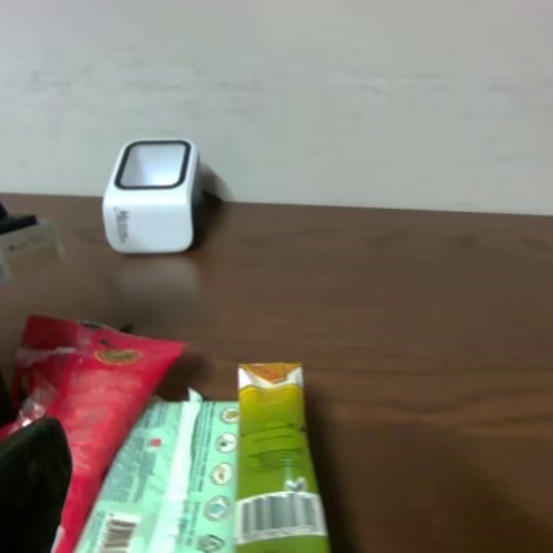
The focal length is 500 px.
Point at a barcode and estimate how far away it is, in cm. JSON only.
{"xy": [275, 515], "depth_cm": 20.1}
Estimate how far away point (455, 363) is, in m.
0.367
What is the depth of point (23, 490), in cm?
8.0
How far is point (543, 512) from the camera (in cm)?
26.4
